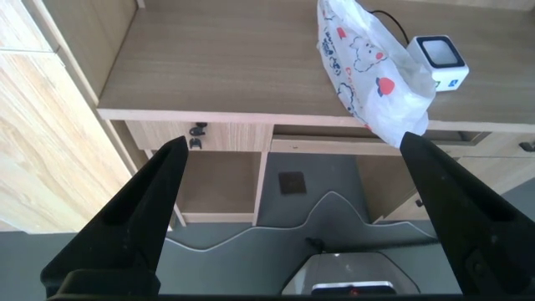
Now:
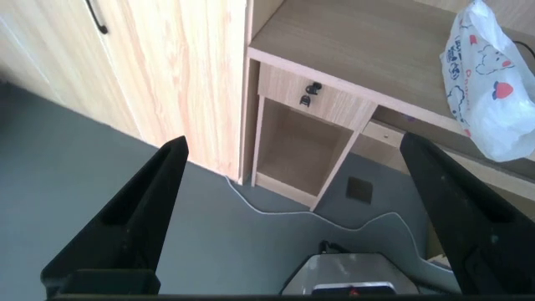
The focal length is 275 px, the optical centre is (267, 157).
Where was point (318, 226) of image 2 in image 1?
[268, 236]
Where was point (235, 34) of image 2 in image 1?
[71, 100]
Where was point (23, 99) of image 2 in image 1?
out of view
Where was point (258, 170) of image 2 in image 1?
[183, 211]
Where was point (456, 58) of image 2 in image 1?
[333, 52]
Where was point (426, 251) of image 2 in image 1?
[368, 214]
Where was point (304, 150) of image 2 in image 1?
[223, 167]
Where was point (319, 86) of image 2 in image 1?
[204, 124]
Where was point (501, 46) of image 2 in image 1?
[367, 23]
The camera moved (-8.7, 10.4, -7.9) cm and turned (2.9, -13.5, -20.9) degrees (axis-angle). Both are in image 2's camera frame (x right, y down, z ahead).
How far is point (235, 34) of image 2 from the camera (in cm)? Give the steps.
Same point in image 1: (71, 100)
Lens distortion: small
Without the rotation = (71, 100) rotated by (-2.9, 13.5, 20.9) degrees = (182, 73)
Parallax in x = 182 - 235 = -53 px
Pixels from centre = 182 - 267 = -85 px
Depth = (focal length · move right - pixels from centre · move ahead) / parallax = (275 · (-8.7) - (-85) · (-7.9)) / (-53) = (-2392.5 - 671.5) / (-53) = -3064 / (-53) = 57.8 cm
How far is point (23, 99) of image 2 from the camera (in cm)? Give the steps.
Same point in image 1: out of view, so can't triangulate
Estimated depth ≈ 126.9 cm
